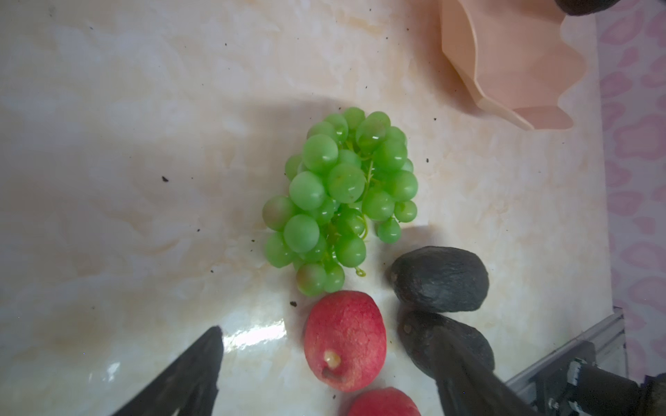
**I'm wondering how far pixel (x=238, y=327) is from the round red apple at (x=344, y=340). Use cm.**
roughly 6.9 cm

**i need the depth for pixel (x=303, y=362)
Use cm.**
roughly 17.0 cm

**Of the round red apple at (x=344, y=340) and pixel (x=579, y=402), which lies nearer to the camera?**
the round red apple at (x=344, y=340)

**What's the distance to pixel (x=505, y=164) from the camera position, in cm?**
roughly 31.5 cm

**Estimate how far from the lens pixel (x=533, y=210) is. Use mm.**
roughly 347 mm

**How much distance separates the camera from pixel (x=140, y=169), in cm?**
roughly 13.1 cm

